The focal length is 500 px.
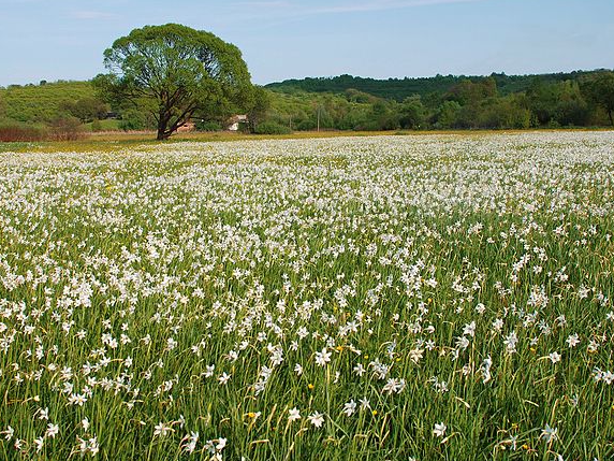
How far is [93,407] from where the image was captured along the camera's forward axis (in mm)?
2700

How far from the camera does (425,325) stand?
4063 millimetres

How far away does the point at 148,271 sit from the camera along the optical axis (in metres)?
5.21

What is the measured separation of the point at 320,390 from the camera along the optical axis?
3.03m

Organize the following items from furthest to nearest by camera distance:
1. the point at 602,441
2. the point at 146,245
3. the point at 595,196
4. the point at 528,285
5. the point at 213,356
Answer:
the point at 595,196
the point at 146,245
the point at 528,285
the point at 213,356
the point at 602,441

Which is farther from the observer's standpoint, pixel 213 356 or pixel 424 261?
pixel 424 261

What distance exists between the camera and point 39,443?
2.29m

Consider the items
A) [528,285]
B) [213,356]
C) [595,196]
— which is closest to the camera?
[213,356]

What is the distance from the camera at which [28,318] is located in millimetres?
3674

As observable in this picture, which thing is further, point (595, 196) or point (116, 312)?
point (595, 196)

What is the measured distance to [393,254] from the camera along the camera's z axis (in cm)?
589

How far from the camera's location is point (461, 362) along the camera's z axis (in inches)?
137

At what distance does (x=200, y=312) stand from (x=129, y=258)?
155 centimetres

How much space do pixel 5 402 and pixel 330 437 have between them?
1.80 metres

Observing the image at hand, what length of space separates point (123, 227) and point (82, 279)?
3090 mm

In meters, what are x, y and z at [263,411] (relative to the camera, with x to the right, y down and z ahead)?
(-0.24, 0.99, 2.82)

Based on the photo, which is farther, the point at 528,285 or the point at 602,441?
the point at 528,285

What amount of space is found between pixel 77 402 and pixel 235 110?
57416 millimetres

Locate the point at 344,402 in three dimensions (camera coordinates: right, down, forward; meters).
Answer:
(0.21, 0.99, 2.98)

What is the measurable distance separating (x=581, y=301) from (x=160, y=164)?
644 inches

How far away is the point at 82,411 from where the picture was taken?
8.93 ft

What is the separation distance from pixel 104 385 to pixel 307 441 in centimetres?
118

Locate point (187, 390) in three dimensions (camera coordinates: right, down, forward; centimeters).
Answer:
(-73, 97, 307)
